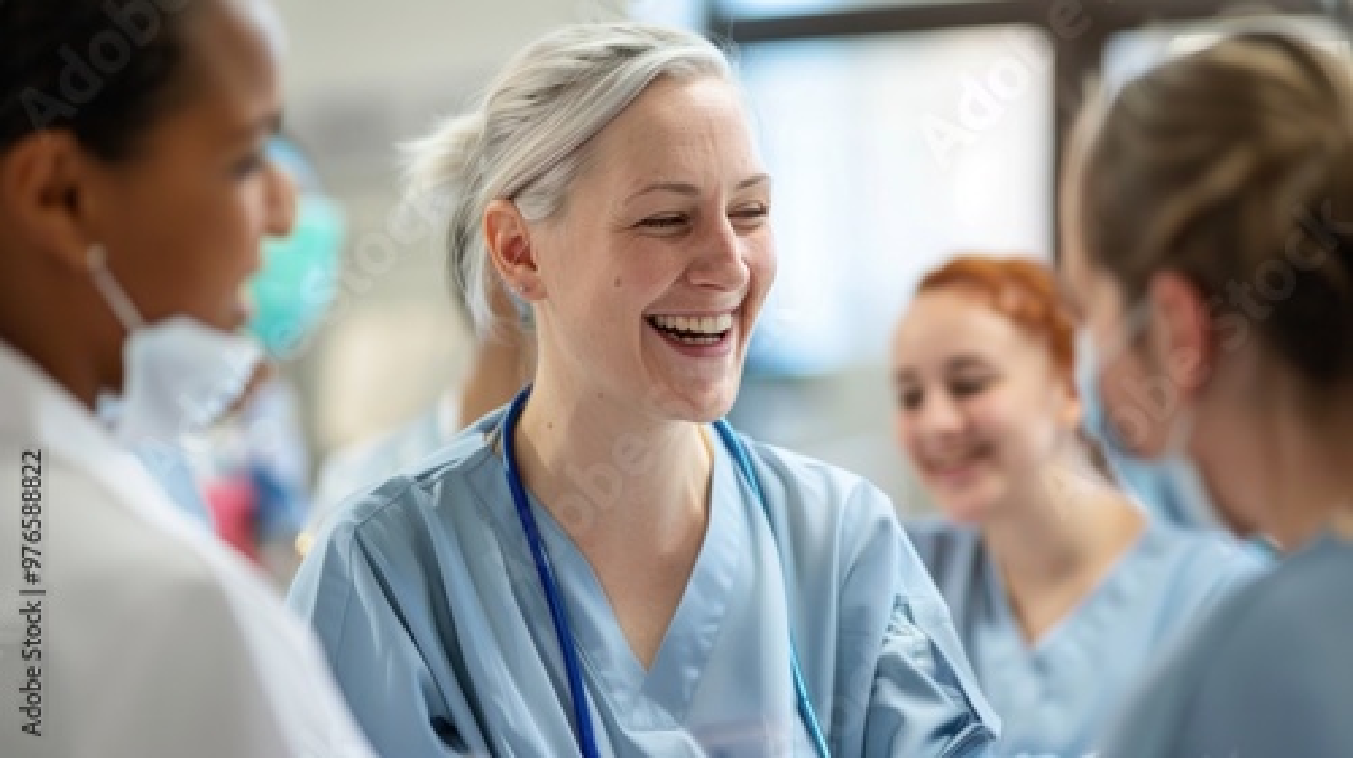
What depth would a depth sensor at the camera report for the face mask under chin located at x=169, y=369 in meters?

1.39m.

